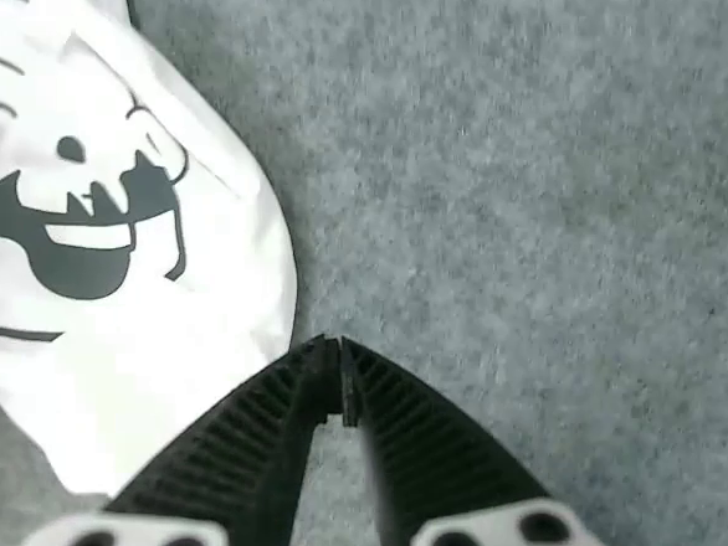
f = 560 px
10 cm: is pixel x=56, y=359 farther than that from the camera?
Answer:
yes
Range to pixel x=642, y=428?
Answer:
approximately 24.4 cm
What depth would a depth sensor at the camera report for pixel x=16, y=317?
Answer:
approximately 23.1 cm
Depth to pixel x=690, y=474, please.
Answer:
approximately 25.0 cm
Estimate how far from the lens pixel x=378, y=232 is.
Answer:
approximately 22.3 cm
